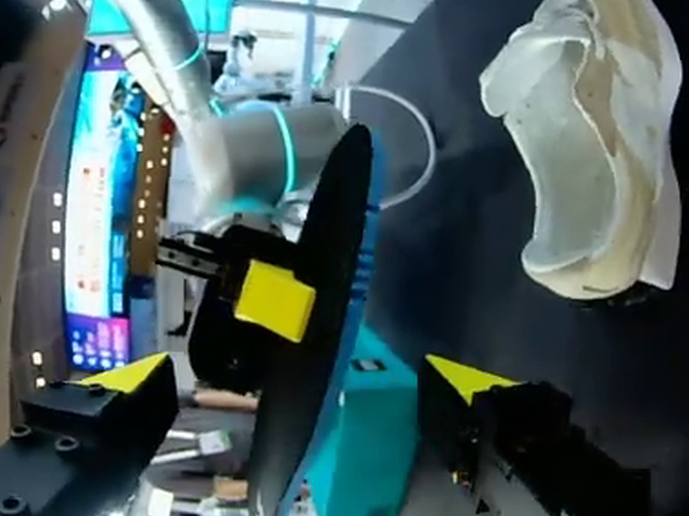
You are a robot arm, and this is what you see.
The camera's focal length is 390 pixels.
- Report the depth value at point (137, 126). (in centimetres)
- About 570.0 cm
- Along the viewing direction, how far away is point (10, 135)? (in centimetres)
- About 375.3 cm
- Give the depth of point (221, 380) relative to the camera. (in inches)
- About 9.5 in
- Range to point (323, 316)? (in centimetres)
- About 13.0 cm
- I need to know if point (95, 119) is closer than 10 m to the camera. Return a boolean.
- True
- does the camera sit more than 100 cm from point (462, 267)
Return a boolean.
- False
